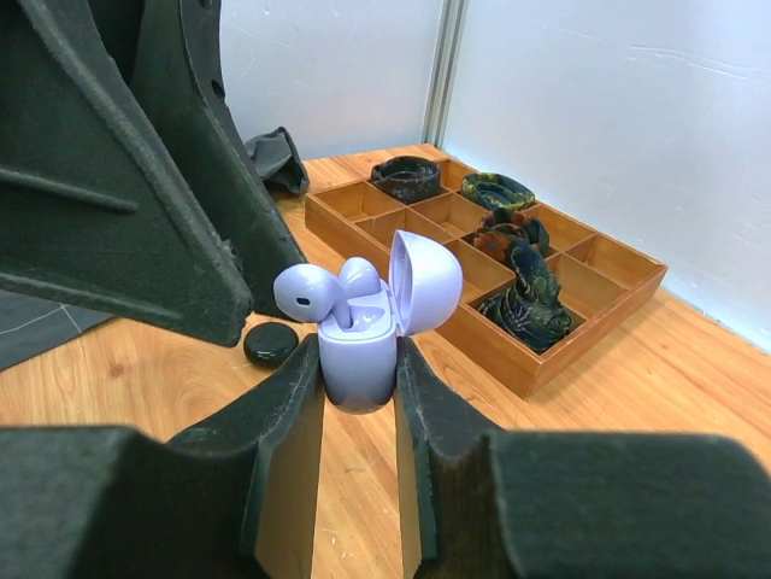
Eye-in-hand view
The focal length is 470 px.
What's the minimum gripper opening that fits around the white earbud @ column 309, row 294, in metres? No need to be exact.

My estimate is 0.02 metres.

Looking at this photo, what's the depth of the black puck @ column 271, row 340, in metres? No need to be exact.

Roughly 0.41 metres from the viewpoint.

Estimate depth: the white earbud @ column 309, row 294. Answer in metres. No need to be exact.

0.12 metres from the camera.

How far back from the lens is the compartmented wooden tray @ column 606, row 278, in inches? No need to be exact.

I'd estimate 20 inches.

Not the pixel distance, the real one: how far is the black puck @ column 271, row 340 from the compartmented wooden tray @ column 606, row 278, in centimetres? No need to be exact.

About 35 centimetres apart.

